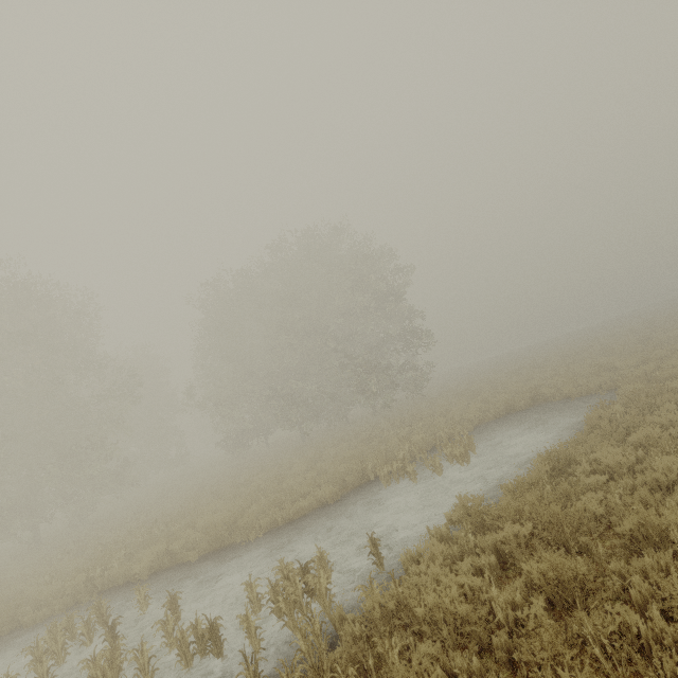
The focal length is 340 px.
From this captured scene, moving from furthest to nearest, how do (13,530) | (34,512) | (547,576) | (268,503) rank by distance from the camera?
(34,512) → (13,530) → (268,503) → (547,576)

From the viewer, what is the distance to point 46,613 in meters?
10.4

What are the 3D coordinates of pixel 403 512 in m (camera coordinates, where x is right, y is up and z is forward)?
(1.79, -4.83, 9.45)

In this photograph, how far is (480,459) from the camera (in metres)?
11.4

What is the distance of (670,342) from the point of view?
18.0m

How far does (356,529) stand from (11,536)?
81.1ft

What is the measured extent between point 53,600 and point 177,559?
3.87 meters

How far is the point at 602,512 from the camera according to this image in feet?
18.5

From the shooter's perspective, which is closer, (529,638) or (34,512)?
(529,638)

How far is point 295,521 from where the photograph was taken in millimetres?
11398

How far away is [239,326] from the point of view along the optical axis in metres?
29.0

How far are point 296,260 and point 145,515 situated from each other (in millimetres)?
19393

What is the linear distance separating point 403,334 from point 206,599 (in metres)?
20.1

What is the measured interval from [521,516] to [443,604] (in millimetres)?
2793

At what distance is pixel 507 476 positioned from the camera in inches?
368

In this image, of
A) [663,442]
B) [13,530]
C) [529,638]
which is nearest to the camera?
[529,638]

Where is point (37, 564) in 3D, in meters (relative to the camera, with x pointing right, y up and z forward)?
(-14.21, -10.61, 15.98)

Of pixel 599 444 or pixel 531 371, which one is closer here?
pixel 599 444

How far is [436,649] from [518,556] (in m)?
2.04

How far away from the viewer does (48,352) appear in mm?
20078

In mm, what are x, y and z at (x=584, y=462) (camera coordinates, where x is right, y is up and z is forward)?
(5479, -2757, 7574)

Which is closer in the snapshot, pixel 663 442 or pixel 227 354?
pixel 663 442

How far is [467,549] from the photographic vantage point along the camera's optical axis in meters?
6.12
